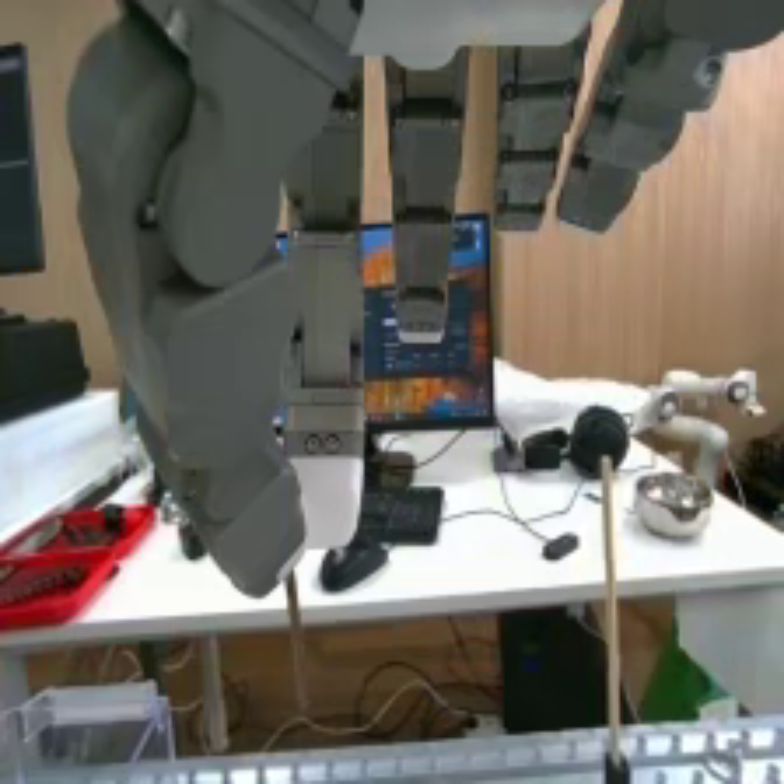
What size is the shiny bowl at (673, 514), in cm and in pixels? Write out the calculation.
Actual size ≈ 9.8 cm
Edges: (673, 474), (673, 537)
Apparent size = 537 − 474 = 63 px
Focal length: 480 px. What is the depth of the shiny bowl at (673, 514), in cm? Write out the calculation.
Distance = focal length × actual size ÷ apparent size = 480 × 9.8 ÷ 63 = 74.7 cm
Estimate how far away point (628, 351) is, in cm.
248.5
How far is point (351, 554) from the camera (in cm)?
67.3
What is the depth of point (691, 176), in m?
2.470
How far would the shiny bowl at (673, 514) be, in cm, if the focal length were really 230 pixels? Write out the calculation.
Distance = focal length × actual size ÷ apparent size = 230 × 9.8 ÷ 63 = 35.8 cm
